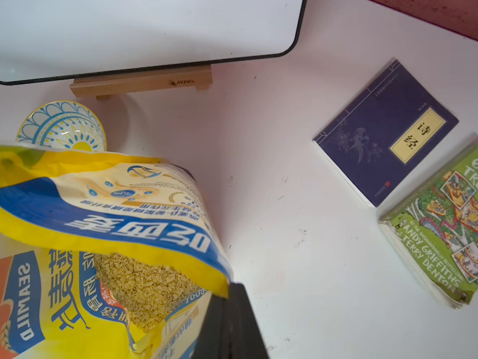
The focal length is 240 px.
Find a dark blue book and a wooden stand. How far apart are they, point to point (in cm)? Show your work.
Dark blue book: pixel (393, 124), depth ≈ 38.0 cm
Wooden stand: pixel (104, 86), depth ≈ 32.9 cm
Offset in the image plane ≈ 42.7 cm
Depth offset = 38.0 - 32.9 = 5.1 cm
Distance = sqrt(offset in the image plane^2 + depth offset^2) = sqrt(42.7^2 + 5.1^2) = 43.0 cm
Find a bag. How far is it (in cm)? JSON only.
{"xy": [0, 306], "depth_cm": 15.8}
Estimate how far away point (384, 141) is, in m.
0.376
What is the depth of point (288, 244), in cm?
36.9
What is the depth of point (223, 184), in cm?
37.6
